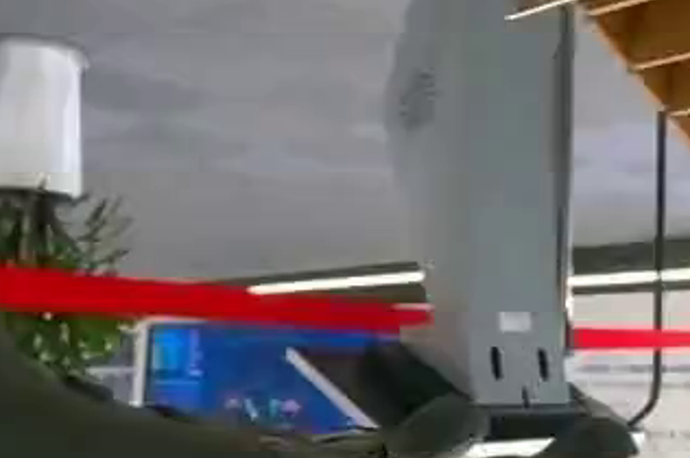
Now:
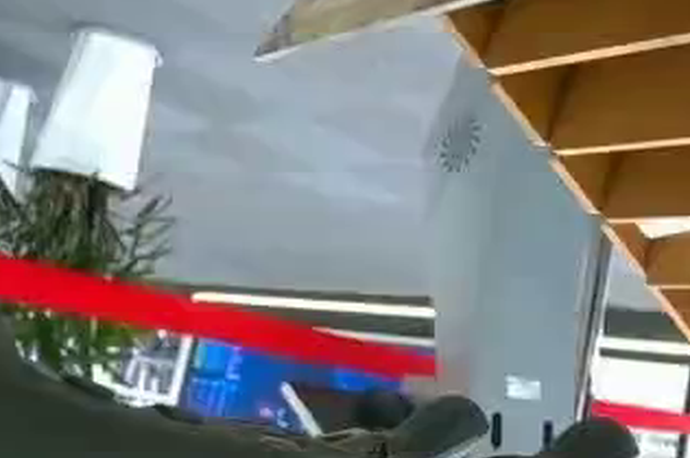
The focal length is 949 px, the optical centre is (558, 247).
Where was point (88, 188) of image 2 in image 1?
[35, 200]
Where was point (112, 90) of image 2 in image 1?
[42, 99]
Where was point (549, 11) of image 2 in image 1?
out of view
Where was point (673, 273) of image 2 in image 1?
out of view
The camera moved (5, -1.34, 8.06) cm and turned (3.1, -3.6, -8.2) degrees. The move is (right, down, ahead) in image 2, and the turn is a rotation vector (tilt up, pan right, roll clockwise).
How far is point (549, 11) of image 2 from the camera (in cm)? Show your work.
Match in image 1: out of view, so can't triangulate
Depth by eye ~ 19.7 cm
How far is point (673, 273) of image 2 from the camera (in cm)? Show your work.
Match in image 1: out of view, so can't triangulate
Depth by eye ~ 24.6 cm
